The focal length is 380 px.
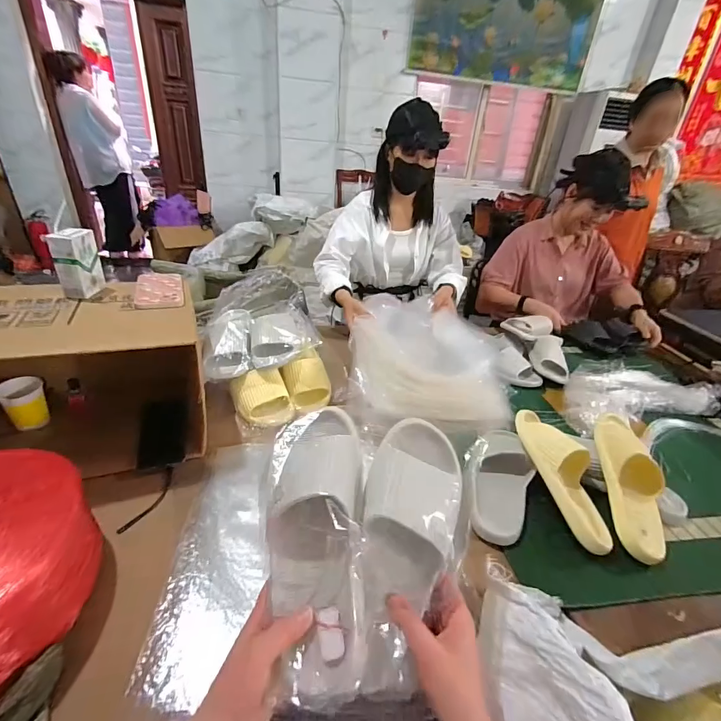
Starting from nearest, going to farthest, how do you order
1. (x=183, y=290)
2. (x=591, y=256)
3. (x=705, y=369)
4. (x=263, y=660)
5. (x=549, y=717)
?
1. (x=263, y=660)
2. (x=549, y=717)
3. (x=183, y=290)
4. (x=705, y=369)
5. (x=591, y=256)

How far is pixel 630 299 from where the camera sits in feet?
5.28

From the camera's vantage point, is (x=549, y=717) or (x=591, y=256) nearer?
(x=549, y=717)

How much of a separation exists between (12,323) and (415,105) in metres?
1.20

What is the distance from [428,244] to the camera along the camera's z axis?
143.7 cm

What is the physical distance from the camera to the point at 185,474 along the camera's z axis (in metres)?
0.67

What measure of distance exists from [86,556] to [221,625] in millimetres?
195

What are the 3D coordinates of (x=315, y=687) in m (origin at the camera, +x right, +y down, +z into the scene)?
(-0.039, 0.285, 0.328)

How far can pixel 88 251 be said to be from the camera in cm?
69.3

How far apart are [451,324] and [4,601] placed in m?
0.98

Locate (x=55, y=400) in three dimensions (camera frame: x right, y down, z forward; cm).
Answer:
(-62.2, 8.2, 76.6)

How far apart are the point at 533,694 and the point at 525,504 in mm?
303

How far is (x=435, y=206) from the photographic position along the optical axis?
4.638ft

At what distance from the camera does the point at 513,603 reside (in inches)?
18.58

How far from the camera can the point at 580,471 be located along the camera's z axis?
2.264 ft

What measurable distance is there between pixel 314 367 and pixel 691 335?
1392 millimetres

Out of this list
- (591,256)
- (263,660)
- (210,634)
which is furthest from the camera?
(591,256)

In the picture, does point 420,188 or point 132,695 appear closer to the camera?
point 132,695

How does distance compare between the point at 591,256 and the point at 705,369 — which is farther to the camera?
the point at 591,256

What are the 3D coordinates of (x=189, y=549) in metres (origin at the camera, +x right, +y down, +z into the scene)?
(-0.249, 0.275, 0.547)

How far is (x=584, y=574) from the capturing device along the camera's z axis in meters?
0.61

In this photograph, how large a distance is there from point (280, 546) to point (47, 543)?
27.2cm

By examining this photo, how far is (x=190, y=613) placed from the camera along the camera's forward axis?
0.48 m
